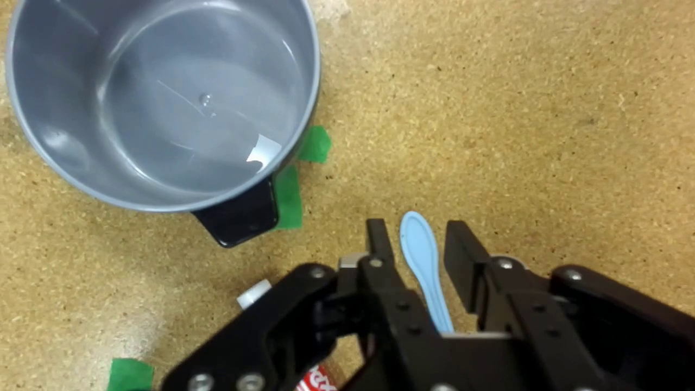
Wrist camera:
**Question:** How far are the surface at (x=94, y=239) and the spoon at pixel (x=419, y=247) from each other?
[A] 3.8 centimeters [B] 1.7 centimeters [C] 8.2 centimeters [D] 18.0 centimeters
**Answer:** [D] 18.0 centimeters

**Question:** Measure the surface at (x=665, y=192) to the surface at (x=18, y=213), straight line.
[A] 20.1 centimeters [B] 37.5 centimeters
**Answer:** [B] 37.5 centimeters

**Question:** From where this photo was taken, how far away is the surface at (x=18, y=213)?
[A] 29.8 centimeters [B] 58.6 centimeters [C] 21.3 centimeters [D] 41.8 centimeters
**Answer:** [C] 21.3 centimeters

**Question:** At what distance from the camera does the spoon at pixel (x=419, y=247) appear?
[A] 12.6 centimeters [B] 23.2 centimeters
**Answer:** [B] 23.2 centimeters

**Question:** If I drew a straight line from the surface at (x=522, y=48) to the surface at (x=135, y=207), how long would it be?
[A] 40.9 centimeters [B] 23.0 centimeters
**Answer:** [B] 23.0 centimeters

